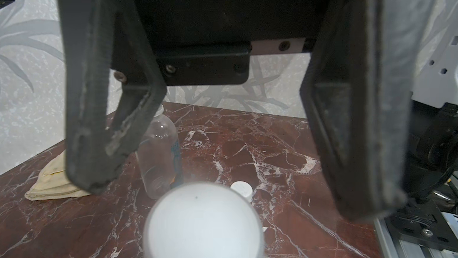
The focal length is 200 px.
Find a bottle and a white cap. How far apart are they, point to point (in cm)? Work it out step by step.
Bottle: at (157, 154), depth ≈ 30.7 cm
White cap: at (202, 234), depth ≈ 6.1 cm
Difference in the image plane ≈ 7.2 cm
Depth difference = 30.7 - 6.1 = 24.6 cm
Distance = sqrt(difference in the image plane^2 + depth difference^2) = sqrt(7.2^2 + 24.6^2) = 25.6 cm
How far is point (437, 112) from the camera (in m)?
0.240
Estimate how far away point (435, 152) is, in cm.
25.0
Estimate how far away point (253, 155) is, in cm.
44.7
